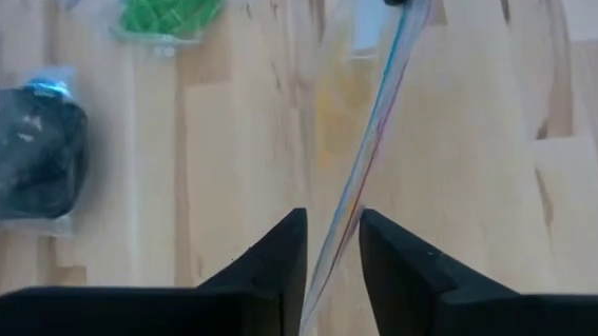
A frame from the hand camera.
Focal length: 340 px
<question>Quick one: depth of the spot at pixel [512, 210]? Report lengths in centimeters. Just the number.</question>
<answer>24.2</answer>
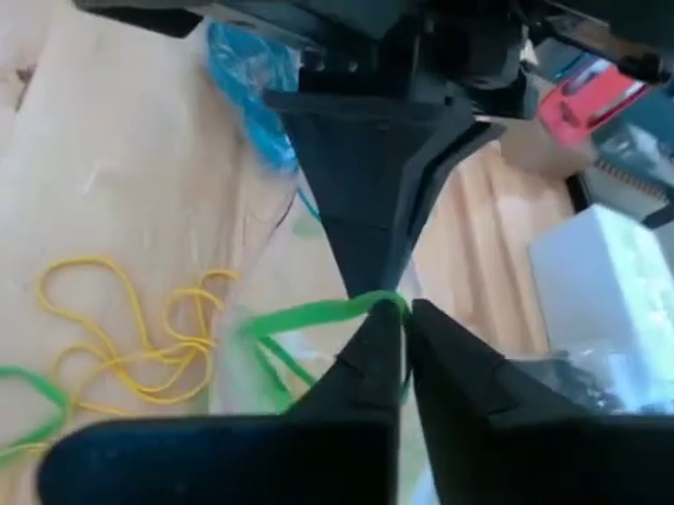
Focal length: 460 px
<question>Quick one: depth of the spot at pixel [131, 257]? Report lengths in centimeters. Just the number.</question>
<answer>25.8</answer>
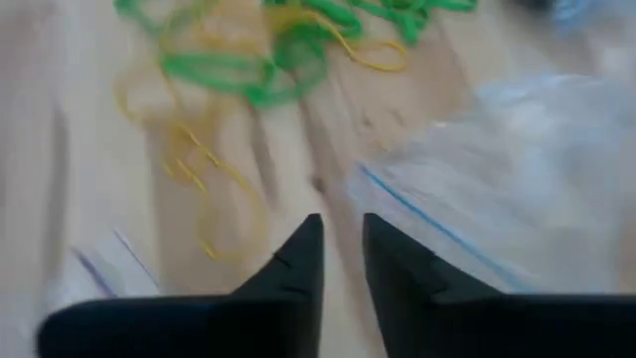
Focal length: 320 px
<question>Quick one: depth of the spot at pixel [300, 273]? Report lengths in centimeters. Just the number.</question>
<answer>6.6</answer>
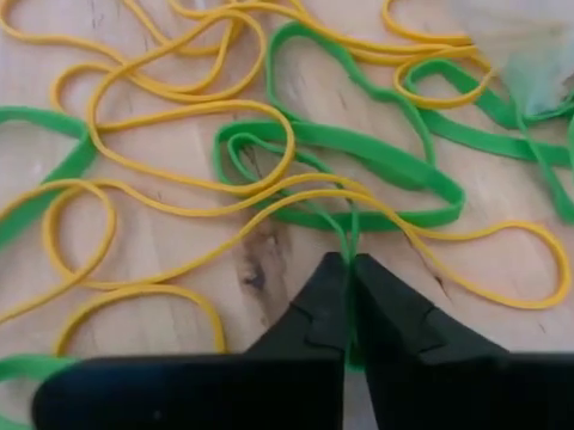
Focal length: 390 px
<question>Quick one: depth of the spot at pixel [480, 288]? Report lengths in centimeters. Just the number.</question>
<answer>10.7</answer>
